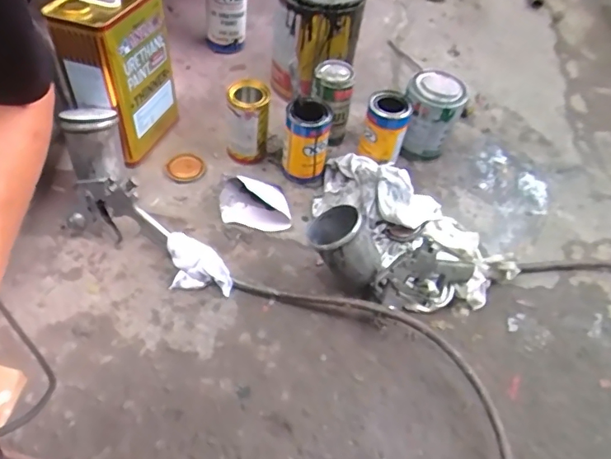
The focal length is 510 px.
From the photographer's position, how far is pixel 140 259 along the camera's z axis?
29.87 inches

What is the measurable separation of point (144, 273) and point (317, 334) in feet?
0.88

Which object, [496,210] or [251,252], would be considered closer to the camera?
[251,252]

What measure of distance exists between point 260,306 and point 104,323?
0.705ft

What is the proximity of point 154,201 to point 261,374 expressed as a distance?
33.0 cm

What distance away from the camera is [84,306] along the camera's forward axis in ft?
2.35

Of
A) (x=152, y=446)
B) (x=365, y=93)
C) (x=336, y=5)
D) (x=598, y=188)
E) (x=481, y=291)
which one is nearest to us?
(x=152, y=446)

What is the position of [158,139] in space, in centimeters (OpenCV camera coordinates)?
(-25.3, -15.5, 87.7)

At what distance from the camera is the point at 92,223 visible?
757 millimetres

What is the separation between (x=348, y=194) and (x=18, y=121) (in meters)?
0.56

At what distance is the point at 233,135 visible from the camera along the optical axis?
85.7 centimetres

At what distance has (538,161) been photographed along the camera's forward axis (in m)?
0.98

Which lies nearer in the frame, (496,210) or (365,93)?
(496,210)

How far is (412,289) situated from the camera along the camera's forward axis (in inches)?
28.95

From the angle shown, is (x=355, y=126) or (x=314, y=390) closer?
(x=314, y=390)

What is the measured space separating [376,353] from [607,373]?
32.4cm

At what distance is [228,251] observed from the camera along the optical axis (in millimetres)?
772

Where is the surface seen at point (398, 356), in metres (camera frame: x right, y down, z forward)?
(0.130, 0.177, 0.710)

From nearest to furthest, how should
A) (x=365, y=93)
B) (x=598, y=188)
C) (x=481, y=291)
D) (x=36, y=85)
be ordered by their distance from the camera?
(x=36, y=85)
(x=481, y=291)
(x=598, y=188)
(x=365, y=93)

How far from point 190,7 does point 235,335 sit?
0.86 metres

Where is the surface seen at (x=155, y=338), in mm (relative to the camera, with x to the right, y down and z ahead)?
(-204, 148, 693)

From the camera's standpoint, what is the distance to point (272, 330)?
0.71 meters

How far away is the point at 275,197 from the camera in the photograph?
0.83 metres
